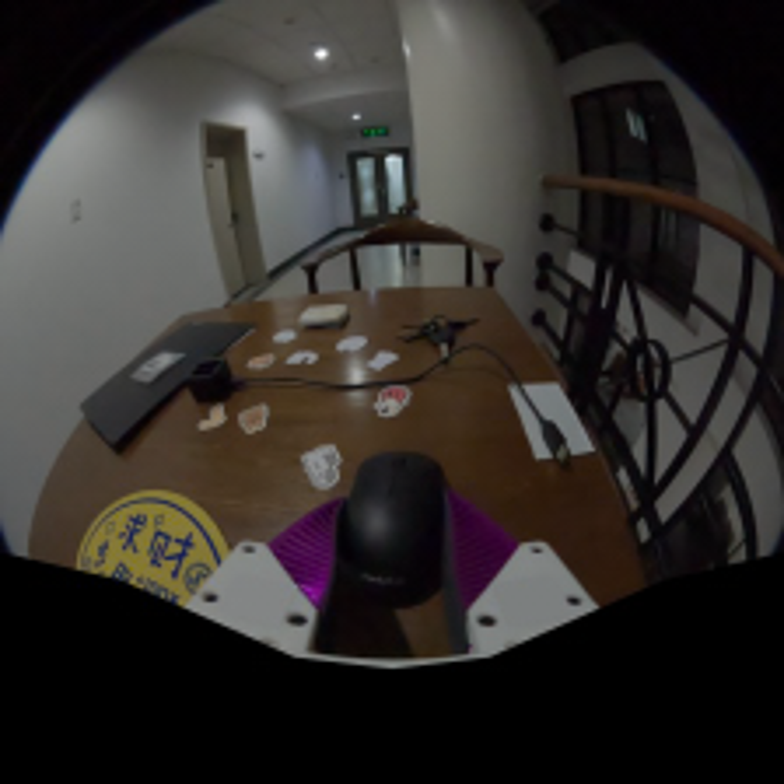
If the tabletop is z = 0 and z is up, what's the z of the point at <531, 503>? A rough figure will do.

About 0 inches.

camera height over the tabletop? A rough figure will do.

About 7 inches.

